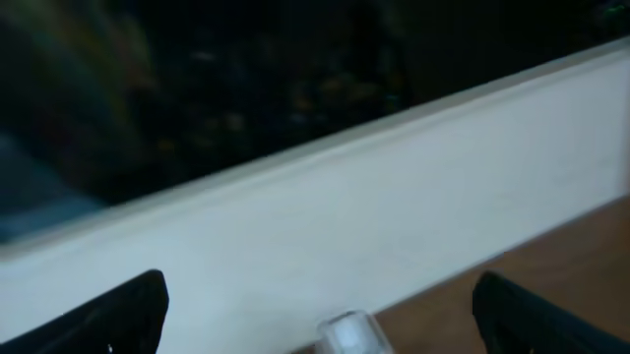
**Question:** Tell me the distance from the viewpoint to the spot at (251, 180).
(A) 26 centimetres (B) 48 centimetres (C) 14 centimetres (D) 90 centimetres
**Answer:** B

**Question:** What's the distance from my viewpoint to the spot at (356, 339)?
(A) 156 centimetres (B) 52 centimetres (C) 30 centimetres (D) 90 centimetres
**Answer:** B

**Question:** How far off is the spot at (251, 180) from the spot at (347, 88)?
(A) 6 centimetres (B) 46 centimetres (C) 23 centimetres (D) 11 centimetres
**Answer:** C

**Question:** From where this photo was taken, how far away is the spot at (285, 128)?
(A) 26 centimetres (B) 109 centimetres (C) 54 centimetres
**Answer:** C

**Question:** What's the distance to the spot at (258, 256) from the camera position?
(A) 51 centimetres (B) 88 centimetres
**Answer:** A

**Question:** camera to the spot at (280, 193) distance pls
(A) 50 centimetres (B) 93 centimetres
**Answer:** A

